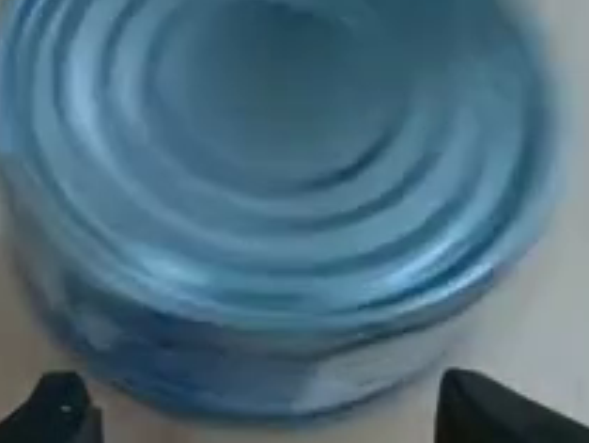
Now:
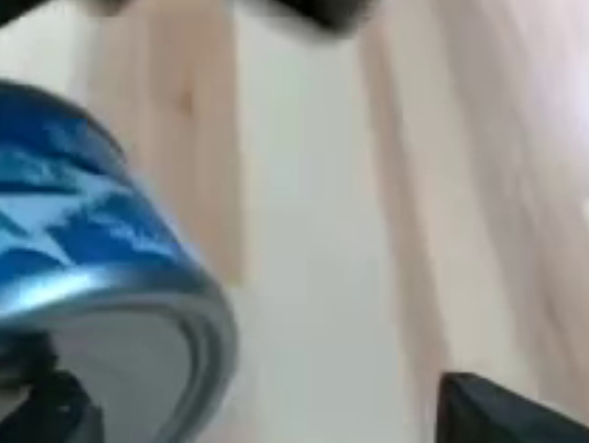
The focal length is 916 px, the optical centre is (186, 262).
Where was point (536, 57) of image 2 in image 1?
out of view
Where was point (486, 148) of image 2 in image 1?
out of view
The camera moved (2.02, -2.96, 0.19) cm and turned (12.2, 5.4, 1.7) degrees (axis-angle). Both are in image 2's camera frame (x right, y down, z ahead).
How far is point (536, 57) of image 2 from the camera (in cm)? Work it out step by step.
Match in image 1: out of view, so can't triangulate
Depth ≈ 26.5 cm
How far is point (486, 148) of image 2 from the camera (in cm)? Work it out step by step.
Match in image 1: out of view, so can't triangulate
Depth ≈ 23.6 cm
